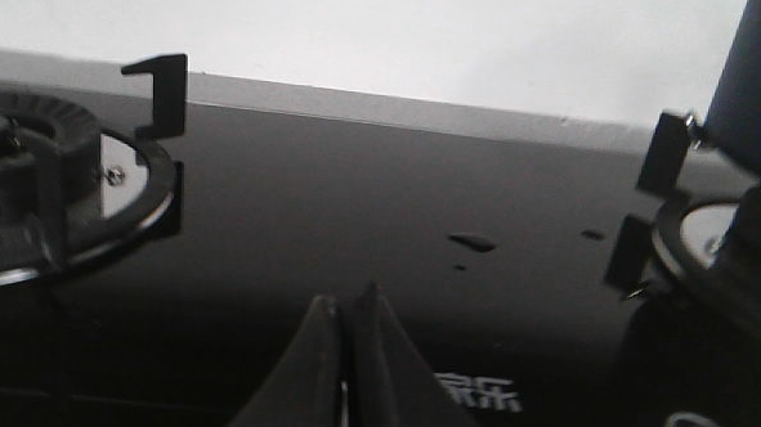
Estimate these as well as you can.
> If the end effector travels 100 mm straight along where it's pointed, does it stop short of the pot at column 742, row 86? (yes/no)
yes
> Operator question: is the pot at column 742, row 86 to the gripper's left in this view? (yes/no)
no
